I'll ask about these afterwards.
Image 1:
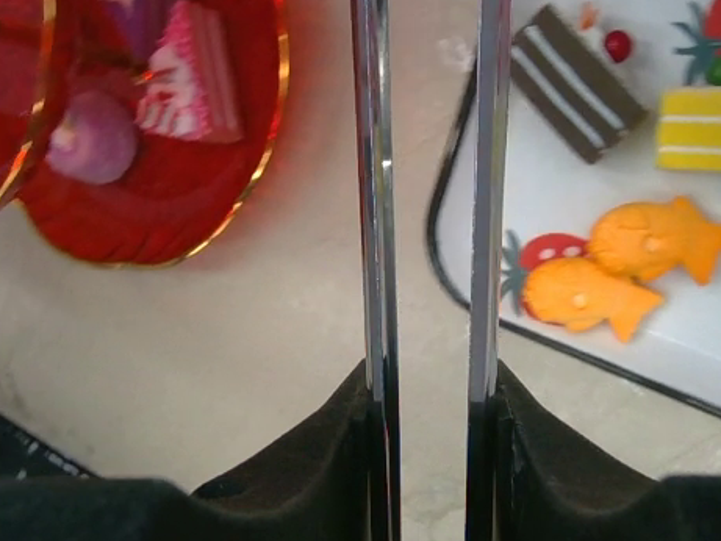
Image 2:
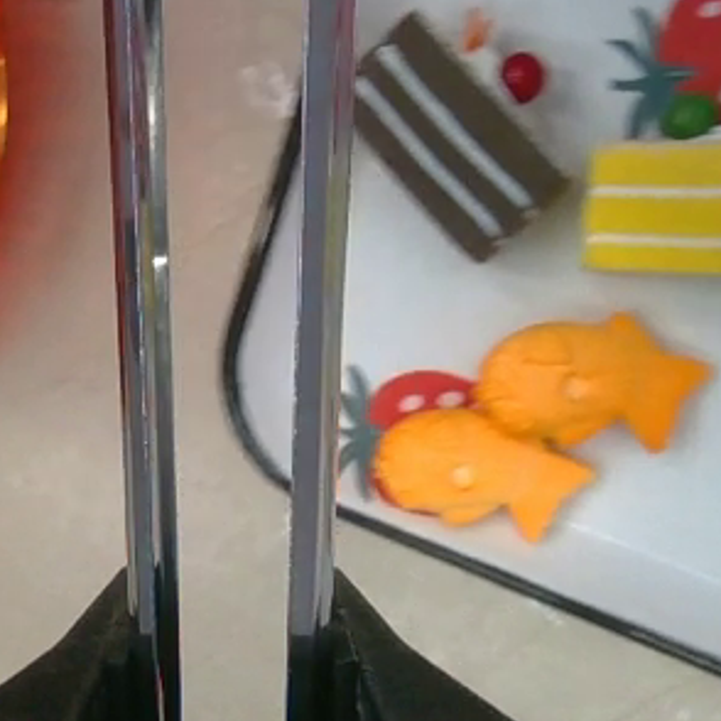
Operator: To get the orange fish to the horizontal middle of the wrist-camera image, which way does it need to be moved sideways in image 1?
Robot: left
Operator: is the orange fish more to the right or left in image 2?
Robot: right
